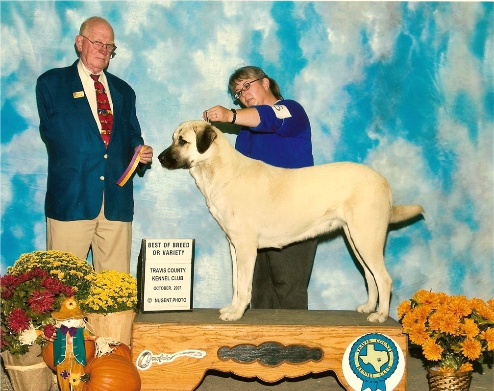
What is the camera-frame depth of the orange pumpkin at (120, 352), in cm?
383.8
